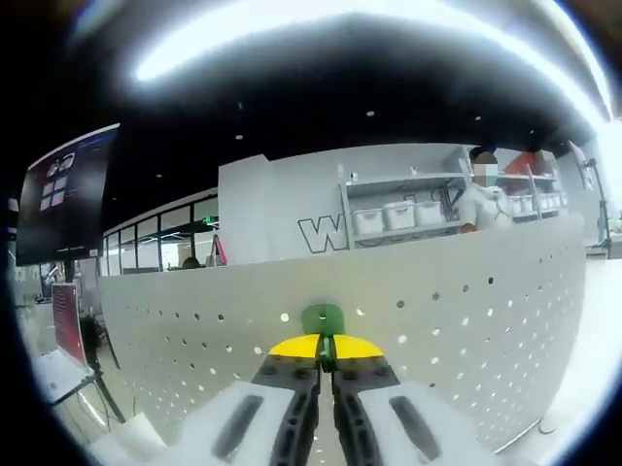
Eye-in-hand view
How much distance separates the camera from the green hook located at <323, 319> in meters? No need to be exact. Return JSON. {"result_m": 0.1}
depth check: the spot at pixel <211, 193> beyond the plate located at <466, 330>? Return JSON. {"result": true}
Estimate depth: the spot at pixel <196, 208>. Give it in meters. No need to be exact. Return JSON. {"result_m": 3.4}
